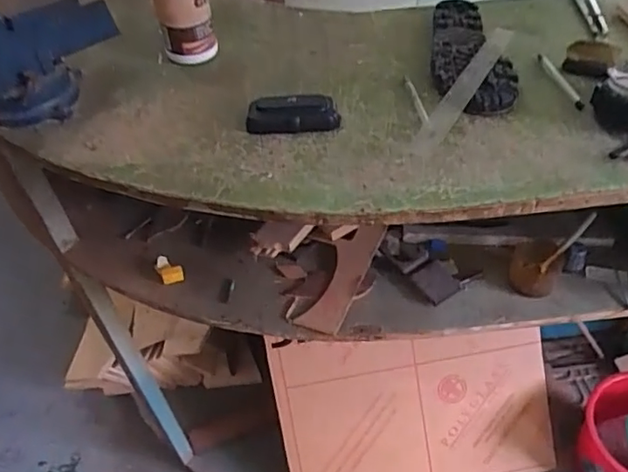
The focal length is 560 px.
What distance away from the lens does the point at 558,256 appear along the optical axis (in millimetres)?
744

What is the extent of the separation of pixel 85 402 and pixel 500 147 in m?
1.421

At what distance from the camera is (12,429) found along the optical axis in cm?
153.8

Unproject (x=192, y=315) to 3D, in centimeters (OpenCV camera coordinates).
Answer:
(-16.6, 10.9, 77.2)

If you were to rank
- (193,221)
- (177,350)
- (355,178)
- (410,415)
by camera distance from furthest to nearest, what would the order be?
(177,350) > (410,415) > (193,221) > (355,178)

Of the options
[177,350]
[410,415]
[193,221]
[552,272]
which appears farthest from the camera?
[177,350]

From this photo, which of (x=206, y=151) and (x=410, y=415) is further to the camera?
(x=410, y=415)

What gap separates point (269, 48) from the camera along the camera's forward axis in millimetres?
832

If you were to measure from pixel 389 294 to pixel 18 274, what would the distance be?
1.671 meters

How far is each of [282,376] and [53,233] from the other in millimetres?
624

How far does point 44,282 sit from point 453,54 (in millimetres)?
1678

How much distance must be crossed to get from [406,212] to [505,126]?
19.1 cm

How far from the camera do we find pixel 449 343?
125.9 centimetres

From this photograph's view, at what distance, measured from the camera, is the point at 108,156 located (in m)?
0.660

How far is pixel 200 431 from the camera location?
147.4 cm

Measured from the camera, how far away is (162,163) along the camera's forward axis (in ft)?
2.145

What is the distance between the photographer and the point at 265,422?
1.455 metres

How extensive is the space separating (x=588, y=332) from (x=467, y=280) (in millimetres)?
994

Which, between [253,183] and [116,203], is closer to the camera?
[253,183]

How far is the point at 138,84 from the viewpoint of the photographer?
2.551 ft

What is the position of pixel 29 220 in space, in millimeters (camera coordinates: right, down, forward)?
(-428, -22, 869)

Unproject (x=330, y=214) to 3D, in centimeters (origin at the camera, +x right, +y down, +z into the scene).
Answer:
(1.7, -2.1, 57.1)

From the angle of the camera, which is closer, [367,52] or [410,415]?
[367,52]
